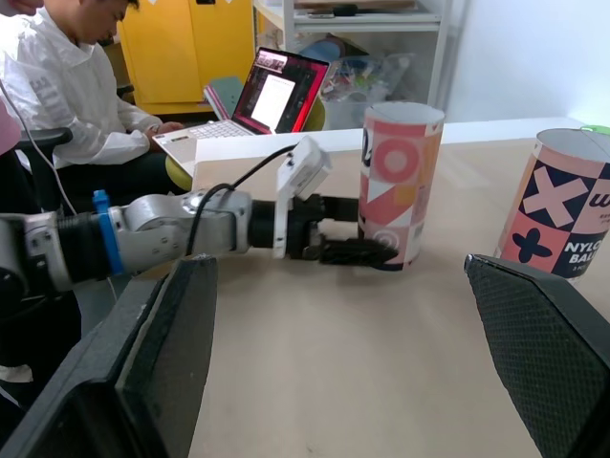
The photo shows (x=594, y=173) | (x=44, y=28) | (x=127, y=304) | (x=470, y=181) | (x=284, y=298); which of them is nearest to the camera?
(x=127, y=304)

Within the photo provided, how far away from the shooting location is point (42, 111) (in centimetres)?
103.8

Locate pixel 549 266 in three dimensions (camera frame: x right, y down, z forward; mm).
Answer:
(196, 30, 296)

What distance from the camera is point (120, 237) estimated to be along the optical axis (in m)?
0.334

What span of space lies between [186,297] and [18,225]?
327 mm

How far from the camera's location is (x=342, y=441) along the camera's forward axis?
0.244 m

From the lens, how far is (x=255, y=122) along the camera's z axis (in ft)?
3.123

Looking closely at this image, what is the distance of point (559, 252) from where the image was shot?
28.8 centimetres

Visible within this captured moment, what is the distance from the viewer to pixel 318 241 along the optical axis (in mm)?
363

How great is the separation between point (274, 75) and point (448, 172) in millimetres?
553

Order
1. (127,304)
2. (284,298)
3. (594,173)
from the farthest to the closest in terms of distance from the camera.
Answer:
1. (284,298)
2. (594,173)
3. (127,304)

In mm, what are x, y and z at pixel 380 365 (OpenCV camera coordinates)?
(59, 107, 292)

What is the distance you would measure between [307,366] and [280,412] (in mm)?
42

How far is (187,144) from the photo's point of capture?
2.974 ft

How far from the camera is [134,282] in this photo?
76mm

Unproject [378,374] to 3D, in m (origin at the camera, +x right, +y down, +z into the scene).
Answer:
(0.056, 0.111, 0.286)

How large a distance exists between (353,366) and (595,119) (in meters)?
0.832

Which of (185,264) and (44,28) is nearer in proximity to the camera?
(185,264)

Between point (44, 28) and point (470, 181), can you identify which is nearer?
point (470, 181)

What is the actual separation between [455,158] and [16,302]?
2.036 feet

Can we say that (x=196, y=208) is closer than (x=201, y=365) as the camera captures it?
No

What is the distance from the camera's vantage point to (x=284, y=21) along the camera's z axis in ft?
3.439

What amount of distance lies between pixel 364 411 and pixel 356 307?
0.102 metres
